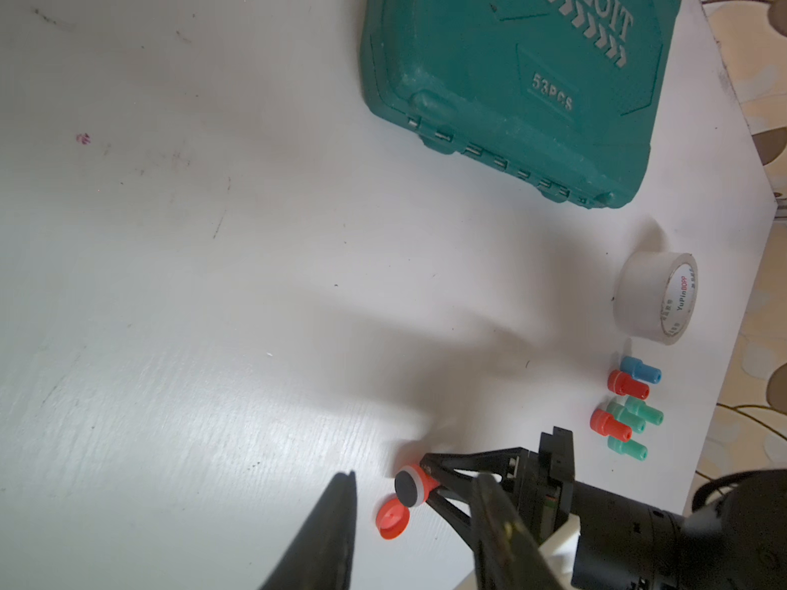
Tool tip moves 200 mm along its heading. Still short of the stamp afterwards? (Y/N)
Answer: N
